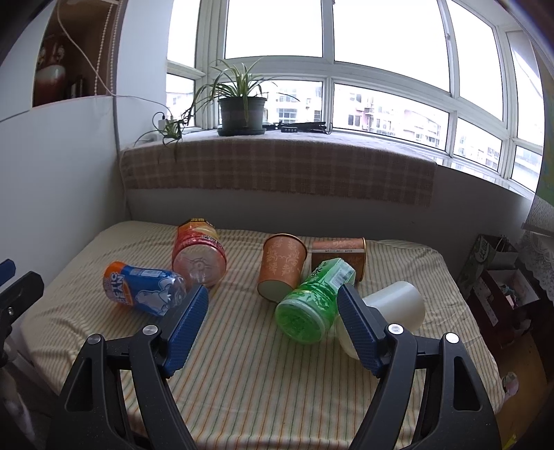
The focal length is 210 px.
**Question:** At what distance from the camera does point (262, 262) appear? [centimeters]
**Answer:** Around 29.8 cm.

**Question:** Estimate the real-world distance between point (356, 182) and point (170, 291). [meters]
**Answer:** Around 0.431 m.

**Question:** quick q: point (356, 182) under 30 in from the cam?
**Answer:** Yes.

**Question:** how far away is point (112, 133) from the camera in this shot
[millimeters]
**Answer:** Around 446 mm.

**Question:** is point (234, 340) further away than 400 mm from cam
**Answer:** No.

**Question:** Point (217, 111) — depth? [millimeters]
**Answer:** Around 1012 mm.

